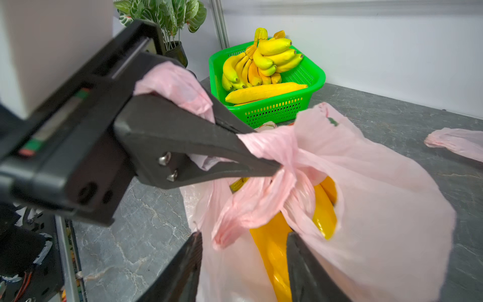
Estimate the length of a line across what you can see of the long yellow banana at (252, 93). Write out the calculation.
Actual size ≈ 18.4 cm
Edge pixels: (225, 99), (299, 84)
Size in pixels = √((299 − 225)² + (99 − 84)²) = 76 px
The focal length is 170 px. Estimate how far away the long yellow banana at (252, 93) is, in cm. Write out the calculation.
Depth = focal length × actual size / size in pixels = 170 × 18.4 / 76 = 41.2 cm
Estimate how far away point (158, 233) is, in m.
0.307
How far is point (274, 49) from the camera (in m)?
0.449
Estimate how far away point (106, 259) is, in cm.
29.3
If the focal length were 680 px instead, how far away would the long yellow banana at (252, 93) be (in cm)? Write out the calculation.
Depth = focal length × actual size / size in pixels = 680 × 18.4 / 76 = 164.6 cm
